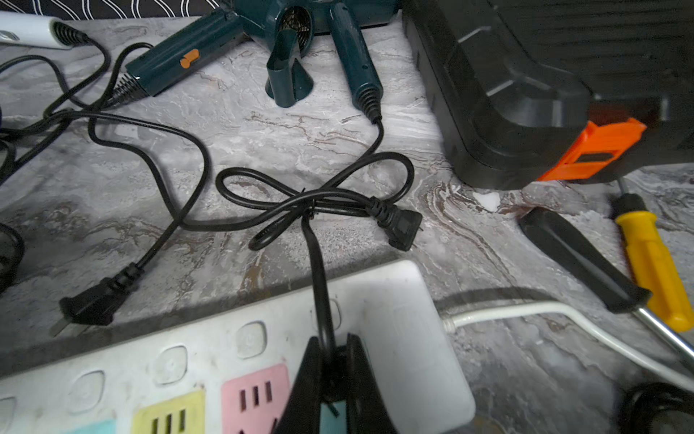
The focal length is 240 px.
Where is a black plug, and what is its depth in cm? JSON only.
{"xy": [92, 306], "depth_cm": 14.6}
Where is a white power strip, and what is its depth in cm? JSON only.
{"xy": [88, 394], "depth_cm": 11.5}
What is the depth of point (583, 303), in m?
0.16
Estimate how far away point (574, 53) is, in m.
0.17
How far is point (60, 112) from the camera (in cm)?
24.4
